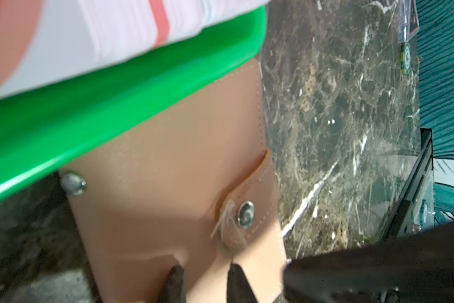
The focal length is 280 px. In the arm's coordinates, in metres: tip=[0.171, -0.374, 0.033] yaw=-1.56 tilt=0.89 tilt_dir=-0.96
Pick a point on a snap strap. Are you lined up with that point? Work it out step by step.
Snap strap: pixel (245, 214)
Going straight down, the gripper lands at: (199, 277)
Offset right in the image ≈ 0.020 m
Offset up in the image ≈ 0.017 m
Image right, in the arm's axes = (cos(yaw), sin(yaw)) = (cos(-1.56), sin(-1.56)) = (0.011, -1.000)
Image up, in the arm's axes = (-sin(yaw), cos(yaw)) = (1.000, 0.011)
Move = offset right × image right + offset up × image up = 0.020 × (0.011, -1.000) + 0.017 × (1.000, 0.011) = (0.017, -0.020) m
Target = tip + move = (0.171, -0.374) + (0.017, -0.020) = (0.188, -0.394) m
Distance to move = √(0.017² + (-0.020)²) = 0.026 m
Lined up (within 0.02 m)? 0.026 ≥ 0.02, so no
